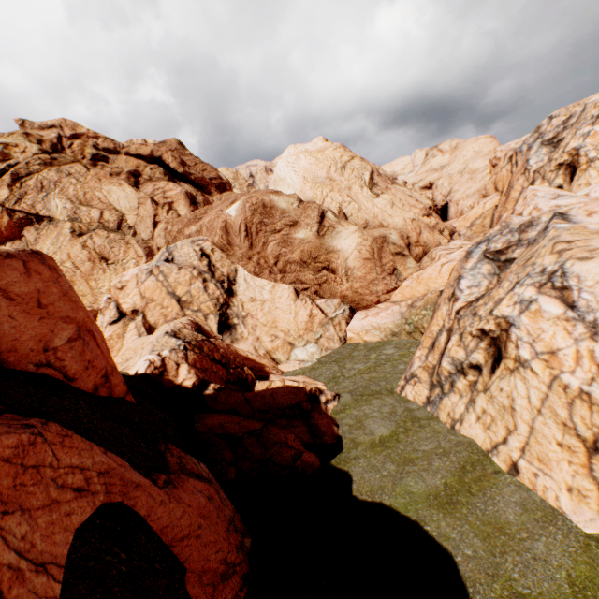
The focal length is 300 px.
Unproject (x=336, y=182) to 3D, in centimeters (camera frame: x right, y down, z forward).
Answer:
(400, -1261, 3241)

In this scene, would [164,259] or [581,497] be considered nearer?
[581,497]

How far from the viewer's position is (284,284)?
26438mm

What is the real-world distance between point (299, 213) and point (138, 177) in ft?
78.6

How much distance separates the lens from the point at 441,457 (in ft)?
32.5

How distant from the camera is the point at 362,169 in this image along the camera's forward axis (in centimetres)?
3212

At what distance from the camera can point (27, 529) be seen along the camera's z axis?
3.64 m

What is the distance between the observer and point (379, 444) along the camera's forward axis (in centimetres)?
1119

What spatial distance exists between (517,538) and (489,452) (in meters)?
2.91

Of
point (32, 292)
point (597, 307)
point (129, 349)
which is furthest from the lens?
point (129, 349)

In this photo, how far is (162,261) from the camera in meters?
25.3

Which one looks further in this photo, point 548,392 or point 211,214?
point 211,214

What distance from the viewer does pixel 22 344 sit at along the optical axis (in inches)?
242

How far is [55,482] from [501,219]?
3982 centimetres

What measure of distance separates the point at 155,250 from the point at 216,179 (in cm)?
2022

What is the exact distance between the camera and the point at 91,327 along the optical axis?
26.1 ft

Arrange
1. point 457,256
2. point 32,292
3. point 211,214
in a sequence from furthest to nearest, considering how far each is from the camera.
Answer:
point 211,214 → point 457,256 → point 32,292

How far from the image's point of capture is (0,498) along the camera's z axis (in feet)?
11.7

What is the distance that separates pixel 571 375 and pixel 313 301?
19.3 meters

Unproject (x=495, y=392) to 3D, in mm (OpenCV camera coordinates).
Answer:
(6235, 2961, 9523)

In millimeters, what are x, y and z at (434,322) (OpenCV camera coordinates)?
(6223, 1055, 13781)

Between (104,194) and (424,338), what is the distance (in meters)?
35.0

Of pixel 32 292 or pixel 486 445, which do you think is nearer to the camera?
pixel 32 292
